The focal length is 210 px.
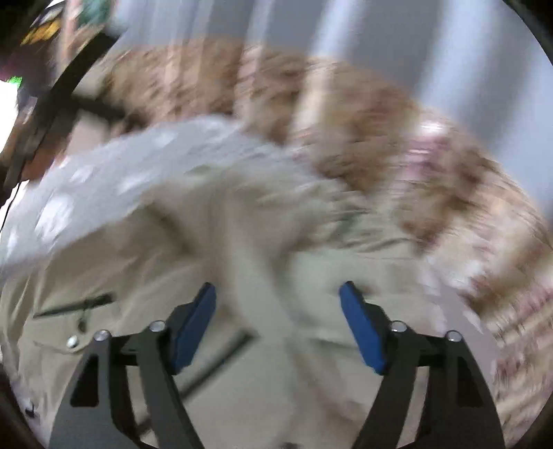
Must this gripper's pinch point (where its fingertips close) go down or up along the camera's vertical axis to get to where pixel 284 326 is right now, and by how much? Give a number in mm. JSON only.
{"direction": "down", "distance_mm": 88}

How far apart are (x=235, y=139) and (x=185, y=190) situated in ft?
1.106

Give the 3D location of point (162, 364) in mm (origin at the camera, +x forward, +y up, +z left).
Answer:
(51, -45, 37)

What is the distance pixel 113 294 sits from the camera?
0.209m

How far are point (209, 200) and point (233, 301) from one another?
14.2 centimetres

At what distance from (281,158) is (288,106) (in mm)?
163

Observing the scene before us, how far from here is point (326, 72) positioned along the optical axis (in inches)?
12.38

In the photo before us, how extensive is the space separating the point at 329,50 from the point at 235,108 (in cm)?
29.6

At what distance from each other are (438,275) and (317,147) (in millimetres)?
401

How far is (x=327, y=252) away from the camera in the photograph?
0.336 meters

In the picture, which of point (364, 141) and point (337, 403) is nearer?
point (337, 403)

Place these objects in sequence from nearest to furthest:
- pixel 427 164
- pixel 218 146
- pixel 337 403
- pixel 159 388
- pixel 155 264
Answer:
1. pixel 159 388
2. pixel 337 403
3. pixel 155 264
4. pixel 427 164
5. pixel 218 146

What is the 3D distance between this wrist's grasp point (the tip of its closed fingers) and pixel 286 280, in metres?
0.164

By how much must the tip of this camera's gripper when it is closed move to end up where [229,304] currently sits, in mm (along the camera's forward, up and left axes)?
(115, -60, 61)

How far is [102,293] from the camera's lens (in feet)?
0.664

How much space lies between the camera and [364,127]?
41.7cm

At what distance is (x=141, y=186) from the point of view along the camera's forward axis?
1.161 ft

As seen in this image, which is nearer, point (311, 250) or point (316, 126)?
point (311, 250)

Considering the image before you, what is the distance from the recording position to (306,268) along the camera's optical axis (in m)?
0.309

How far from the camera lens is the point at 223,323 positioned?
23.0cm

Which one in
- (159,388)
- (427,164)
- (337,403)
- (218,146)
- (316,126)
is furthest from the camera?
(218,146)

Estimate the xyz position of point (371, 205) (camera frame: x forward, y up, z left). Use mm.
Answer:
(459, 48, -216)

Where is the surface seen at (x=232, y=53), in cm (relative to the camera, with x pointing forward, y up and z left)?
(46.1, 50.7, 13.5)

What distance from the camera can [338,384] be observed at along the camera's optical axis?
201 millimetres

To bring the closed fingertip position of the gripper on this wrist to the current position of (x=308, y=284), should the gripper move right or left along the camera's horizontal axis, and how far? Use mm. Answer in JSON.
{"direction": "right", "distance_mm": 42}

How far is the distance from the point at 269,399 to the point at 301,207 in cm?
28.9

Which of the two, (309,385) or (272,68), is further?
(272,68)
